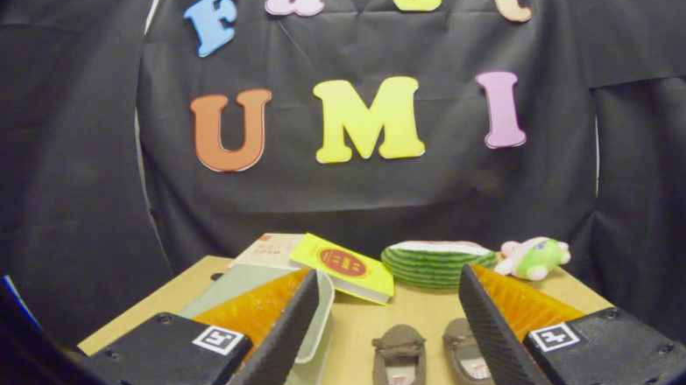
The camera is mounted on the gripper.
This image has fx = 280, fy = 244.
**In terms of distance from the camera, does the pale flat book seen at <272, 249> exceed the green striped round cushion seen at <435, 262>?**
Yep.

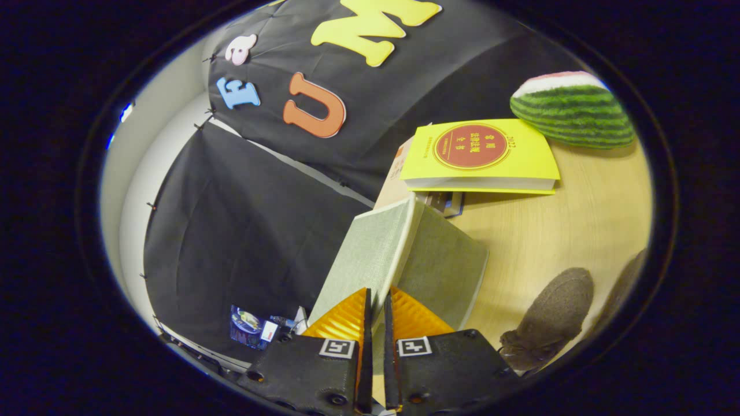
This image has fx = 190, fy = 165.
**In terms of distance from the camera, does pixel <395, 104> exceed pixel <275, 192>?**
Nope.

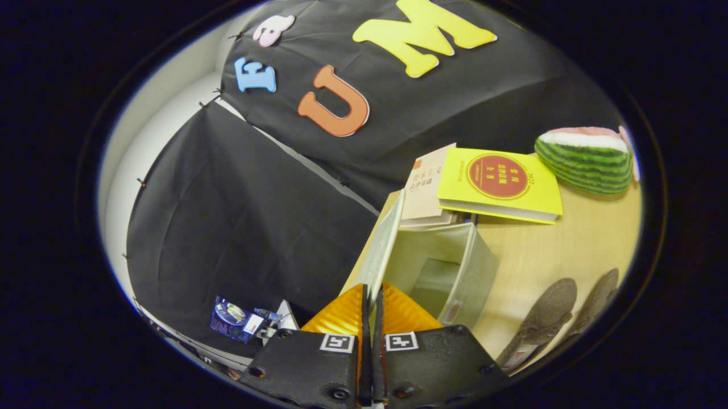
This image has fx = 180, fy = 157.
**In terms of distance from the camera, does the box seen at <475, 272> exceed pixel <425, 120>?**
Nope.

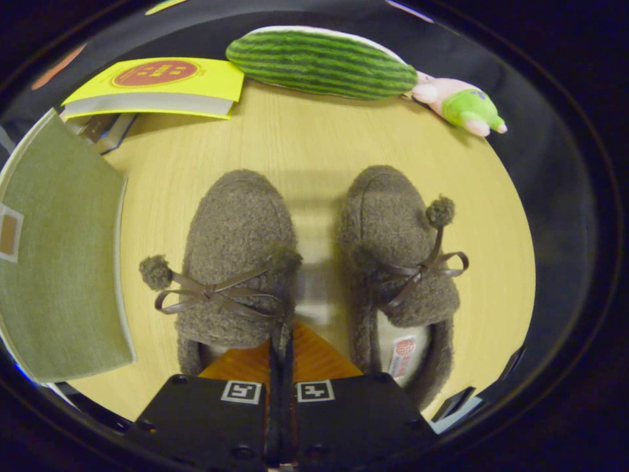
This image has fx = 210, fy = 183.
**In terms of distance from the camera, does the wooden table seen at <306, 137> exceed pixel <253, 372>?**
Yep.

